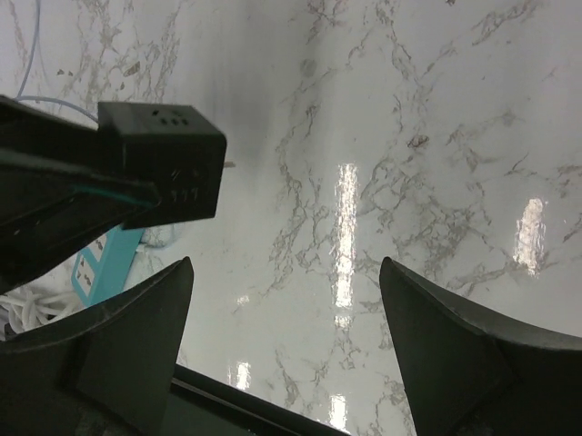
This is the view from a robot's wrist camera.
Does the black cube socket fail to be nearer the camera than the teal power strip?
No

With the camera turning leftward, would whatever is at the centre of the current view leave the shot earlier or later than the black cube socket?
Earlier

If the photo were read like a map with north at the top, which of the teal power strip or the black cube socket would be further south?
The teal power strip

